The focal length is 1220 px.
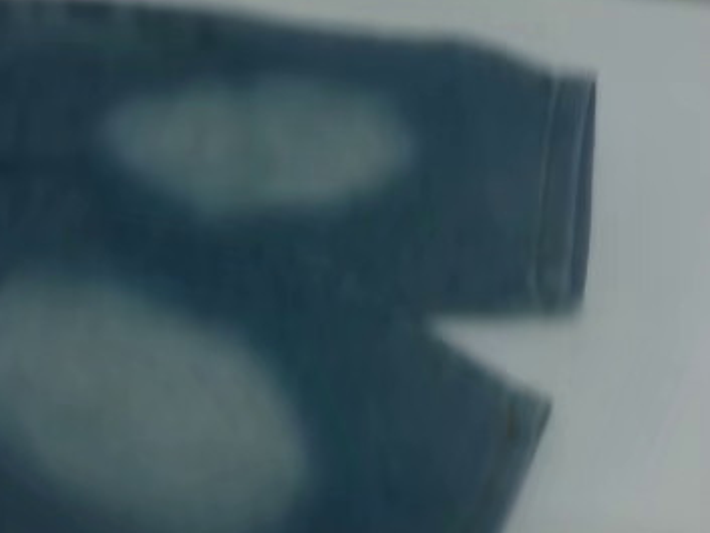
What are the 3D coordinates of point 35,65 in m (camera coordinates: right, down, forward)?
(-0.184, -0.116, 0.704)

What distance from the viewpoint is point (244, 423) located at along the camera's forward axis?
20.82 inches

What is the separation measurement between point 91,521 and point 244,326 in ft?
0.38

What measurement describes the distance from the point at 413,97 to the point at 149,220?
0.576 feet

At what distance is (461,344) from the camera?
1.881 ft

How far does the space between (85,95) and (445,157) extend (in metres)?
0.20

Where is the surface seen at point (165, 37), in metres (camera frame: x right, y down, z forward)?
(-0.111, -0.134, 0.719)

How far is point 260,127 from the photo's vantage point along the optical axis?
2.198ft

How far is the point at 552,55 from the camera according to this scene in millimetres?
730

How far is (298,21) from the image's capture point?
2.451 feet

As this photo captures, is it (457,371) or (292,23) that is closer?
(457,371)

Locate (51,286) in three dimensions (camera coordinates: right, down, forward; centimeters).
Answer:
(-14.3, 0.9, 57.3)

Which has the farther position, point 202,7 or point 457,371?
point 202,7

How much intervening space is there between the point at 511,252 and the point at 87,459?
0.23 m

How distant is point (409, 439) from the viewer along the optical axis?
53.0cm

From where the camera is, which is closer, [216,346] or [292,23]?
[216,346]

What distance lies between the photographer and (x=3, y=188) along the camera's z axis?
627 millimetres

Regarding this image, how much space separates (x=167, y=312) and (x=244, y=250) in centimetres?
5.3

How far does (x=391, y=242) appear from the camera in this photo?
0.61 m

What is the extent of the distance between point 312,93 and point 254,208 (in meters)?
0.10

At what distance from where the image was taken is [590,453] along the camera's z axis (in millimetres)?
540
